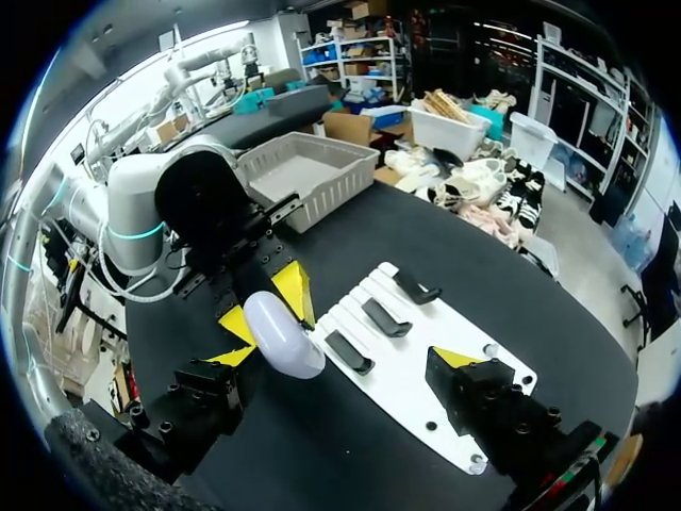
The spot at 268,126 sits thirty-nine inches from the camera.
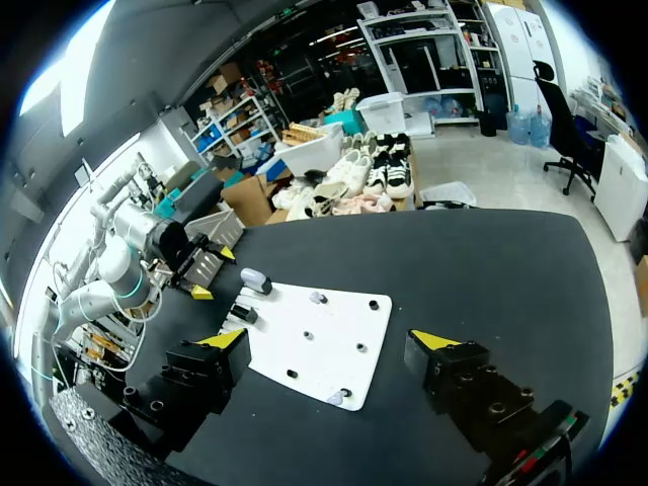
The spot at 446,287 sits ten inches from the camera.
